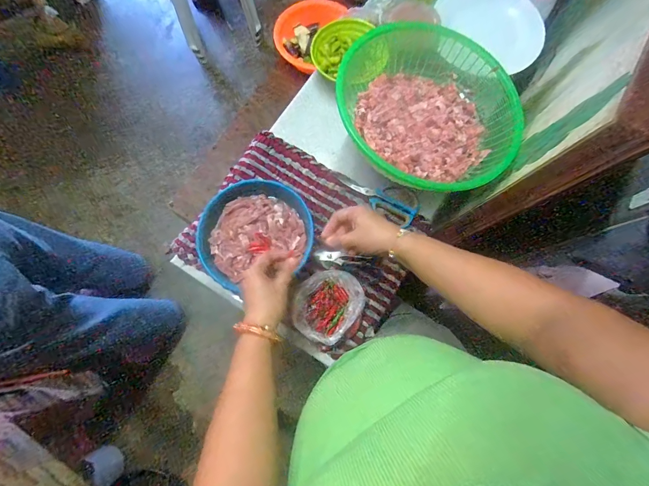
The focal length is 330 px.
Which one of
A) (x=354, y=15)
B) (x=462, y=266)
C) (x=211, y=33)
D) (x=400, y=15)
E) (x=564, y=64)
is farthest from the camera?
(x=211, y=33)

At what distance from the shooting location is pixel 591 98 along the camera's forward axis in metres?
0.42

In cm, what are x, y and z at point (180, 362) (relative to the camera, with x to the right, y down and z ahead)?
(-57.1, 47.5, 128.7)

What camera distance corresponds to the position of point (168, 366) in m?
1.25

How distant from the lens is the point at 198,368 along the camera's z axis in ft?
4.44

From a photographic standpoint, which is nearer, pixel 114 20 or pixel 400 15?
pixel 400 15

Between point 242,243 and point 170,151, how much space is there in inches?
52.86

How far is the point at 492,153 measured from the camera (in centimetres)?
61.3

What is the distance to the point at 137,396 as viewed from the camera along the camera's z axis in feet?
3.89

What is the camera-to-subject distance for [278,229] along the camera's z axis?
2.078 ft

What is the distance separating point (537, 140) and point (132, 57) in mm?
2152

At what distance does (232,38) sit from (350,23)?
45.85 inches

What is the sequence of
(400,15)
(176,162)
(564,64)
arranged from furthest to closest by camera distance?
(176,162)
(400,15)
(564,64)

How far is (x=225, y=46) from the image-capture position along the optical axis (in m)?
1.64

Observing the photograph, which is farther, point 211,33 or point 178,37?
point 178,37

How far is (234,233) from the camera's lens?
637 millimetres

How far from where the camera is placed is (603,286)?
1.549 ft

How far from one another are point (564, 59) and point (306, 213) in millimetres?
575

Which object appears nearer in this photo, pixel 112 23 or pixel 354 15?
pixel 354 15

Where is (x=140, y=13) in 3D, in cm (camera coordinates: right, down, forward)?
(-97.2, -120.7, 169.5)

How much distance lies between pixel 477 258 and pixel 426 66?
468mm

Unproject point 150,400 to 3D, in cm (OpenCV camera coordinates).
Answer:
(-64.7, 58.9, 121.1)

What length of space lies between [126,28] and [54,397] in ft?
5.99
